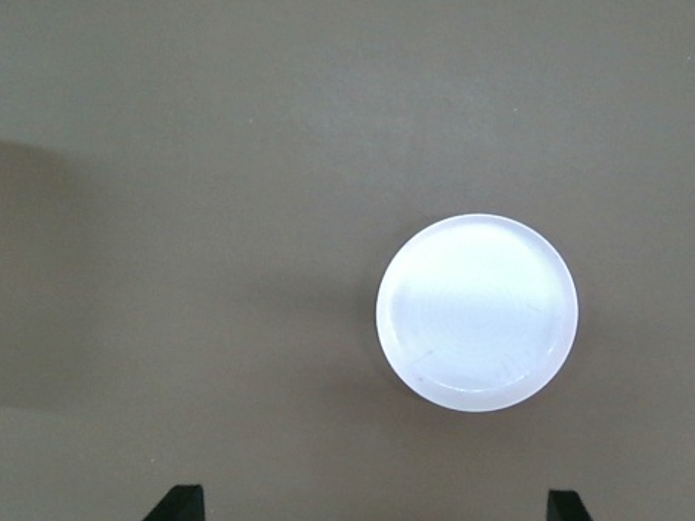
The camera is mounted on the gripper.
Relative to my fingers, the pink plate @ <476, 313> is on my right.
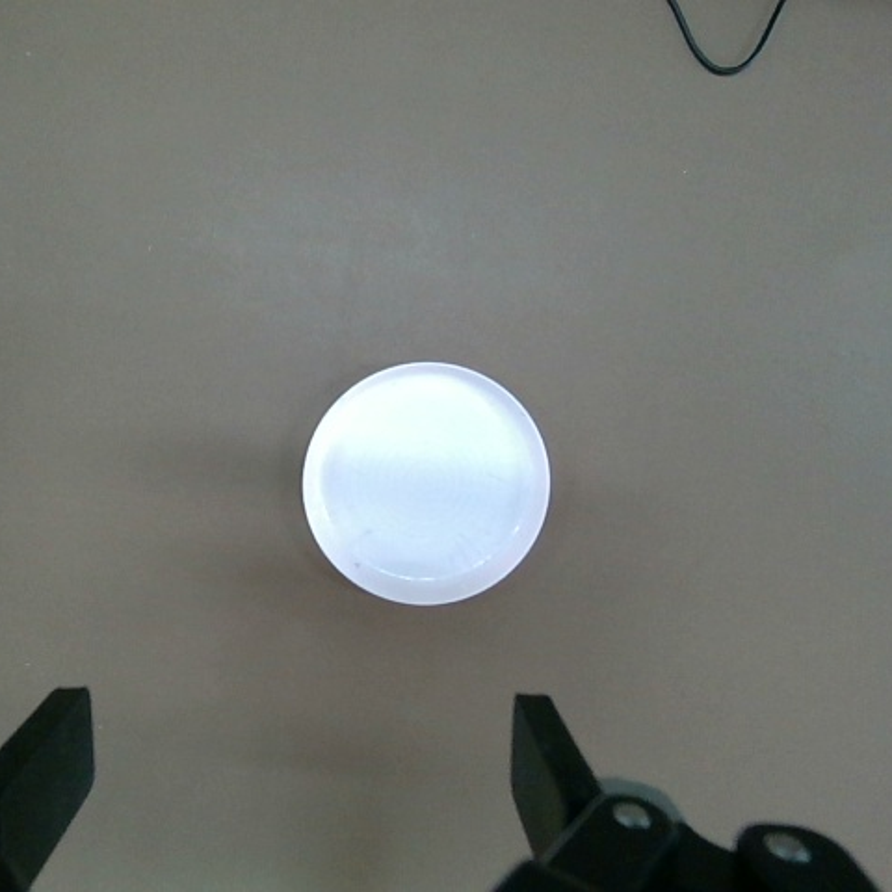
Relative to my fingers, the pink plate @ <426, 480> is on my right.
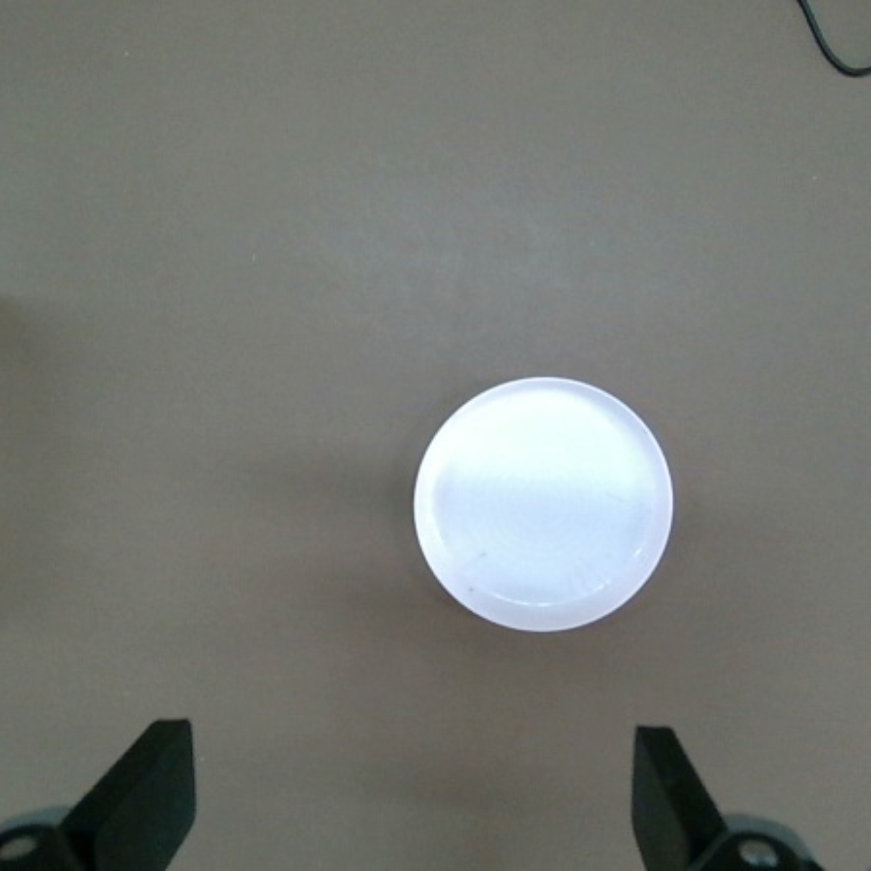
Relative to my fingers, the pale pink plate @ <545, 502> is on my right.
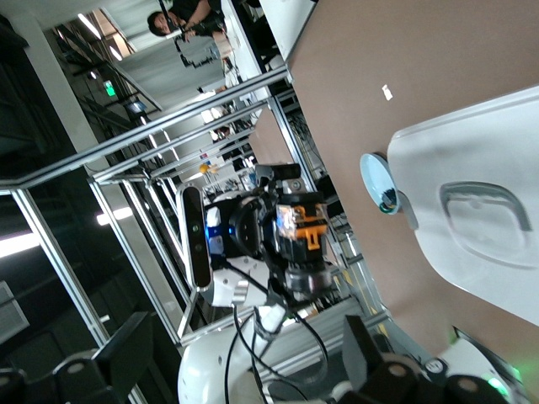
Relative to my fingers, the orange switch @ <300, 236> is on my right.
